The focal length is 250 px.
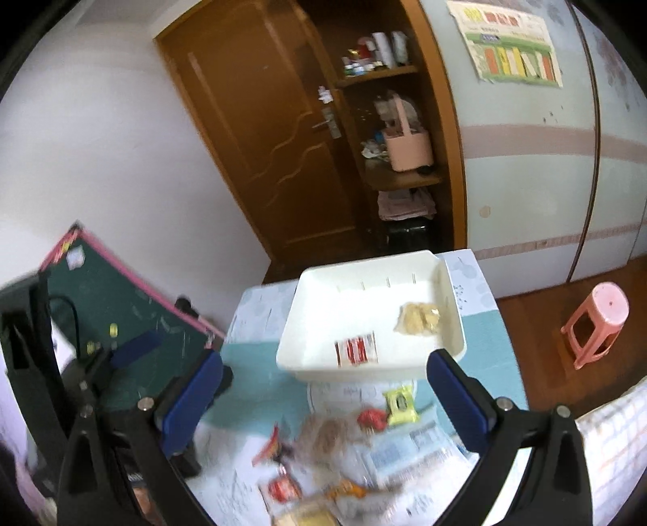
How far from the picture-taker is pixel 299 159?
1371 millimetres

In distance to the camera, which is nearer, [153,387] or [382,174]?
[153,387]

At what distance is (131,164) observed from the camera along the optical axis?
2.631ft

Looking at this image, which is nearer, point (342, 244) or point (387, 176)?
point (387, 176)

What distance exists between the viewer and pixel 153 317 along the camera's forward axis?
2.255 ft

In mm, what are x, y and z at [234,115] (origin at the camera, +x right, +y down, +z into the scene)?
(-542, -985, 1185)

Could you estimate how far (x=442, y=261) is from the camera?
0.450 meters

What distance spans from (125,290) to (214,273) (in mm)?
708

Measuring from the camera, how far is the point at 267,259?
1915mm

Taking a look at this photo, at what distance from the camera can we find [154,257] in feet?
3.111

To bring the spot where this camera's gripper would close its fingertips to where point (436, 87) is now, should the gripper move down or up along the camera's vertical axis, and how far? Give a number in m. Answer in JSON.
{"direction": "up", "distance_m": 0.592}

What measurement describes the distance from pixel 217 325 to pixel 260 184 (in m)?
0.936

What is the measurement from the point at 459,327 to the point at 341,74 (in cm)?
130.7

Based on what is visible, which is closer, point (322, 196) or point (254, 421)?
point (254, 421)

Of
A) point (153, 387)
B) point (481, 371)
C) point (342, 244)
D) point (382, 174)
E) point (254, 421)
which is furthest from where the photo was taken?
point (342, 244)

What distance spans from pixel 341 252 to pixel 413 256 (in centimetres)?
132.4

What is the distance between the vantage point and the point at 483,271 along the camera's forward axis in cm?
97.7

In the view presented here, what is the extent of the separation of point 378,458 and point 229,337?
487 millimetres

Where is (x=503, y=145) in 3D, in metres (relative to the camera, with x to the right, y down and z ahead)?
(0.609, -0.453, 0.583)

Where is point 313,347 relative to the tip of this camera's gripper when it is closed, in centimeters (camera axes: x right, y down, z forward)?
(-2.4, 10.9, 38.2)

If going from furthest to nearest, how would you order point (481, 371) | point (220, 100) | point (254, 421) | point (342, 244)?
point (342, 244), point (220, 100), point (254, 421), point (481, 371)

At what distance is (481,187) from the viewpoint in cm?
71.5

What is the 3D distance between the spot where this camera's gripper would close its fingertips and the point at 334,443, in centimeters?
27.4

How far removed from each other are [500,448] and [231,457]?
19.97 inches

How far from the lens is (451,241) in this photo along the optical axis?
0.903m

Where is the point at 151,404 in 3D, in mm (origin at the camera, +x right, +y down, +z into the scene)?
(-62, 45, 64)

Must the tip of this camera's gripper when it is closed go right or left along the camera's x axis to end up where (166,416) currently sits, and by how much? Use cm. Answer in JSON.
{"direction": "left", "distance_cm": 5.4}
